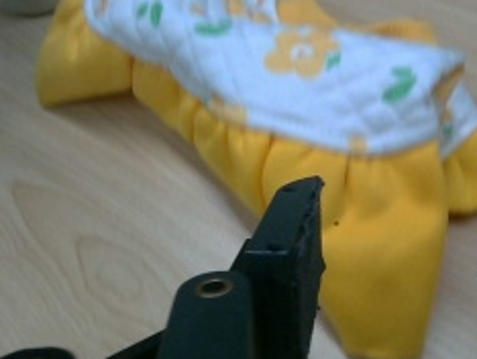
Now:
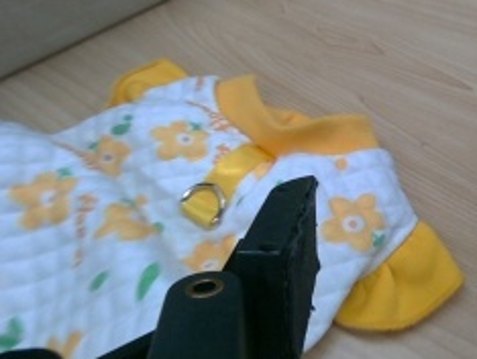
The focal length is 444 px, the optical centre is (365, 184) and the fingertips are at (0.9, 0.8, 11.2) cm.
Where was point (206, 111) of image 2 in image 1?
[270, 22]
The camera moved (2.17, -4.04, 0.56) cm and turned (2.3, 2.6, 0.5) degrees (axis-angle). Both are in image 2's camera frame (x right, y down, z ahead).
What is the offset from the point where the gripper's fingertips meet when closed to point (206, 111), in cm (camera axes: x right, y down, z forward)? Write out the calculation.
Match in image 1: (270, 22)
Lens distortion: small
Corrected for the turn = (270, 22) rotated by (-2.3, -2.6, -0.5) degrees = (249, 41)
Disparity in y = 41 - 111 = -70 px
Pixels from centre = 41 - 184 = -143 px
Depth = (focal length * move down - pixels from centre * move ahead) / disparity = (444 * (-4.04) - (-143) * 0.56) / (-70) = (-1793.76 - (-80.08)) / (-70) = -1713.68 / (-70) = 24.5 cm
Right of the camera = (x - centre x) * depth / focal length = (206 - 365) * 24.5 / 444 = -8.8 cm
Down from the camera = (y - centre y) * depth / focal length = (111 - 184) * 24.5 / 444 = -4.0 cm
Offset = (right, down, depth) - fingertips = (-8.8, -4.0, 24.5) - (0.9, 0.8, 11.2) = (-9.7, -4.8, 13.3) cm
If I closed now, would that point be between the fingertips? no
